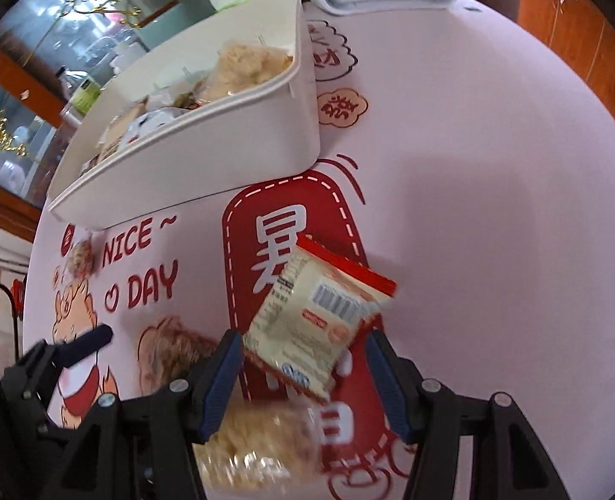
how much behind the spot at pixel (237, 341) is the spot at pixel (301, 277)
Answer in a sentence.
It's 0.038 m deeper.

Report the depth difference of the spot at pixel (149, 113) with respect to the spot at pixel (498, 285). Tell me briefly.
Looks like 0.022 m.

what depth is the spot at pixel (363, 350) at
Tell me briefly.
Approximately 0.137 m.

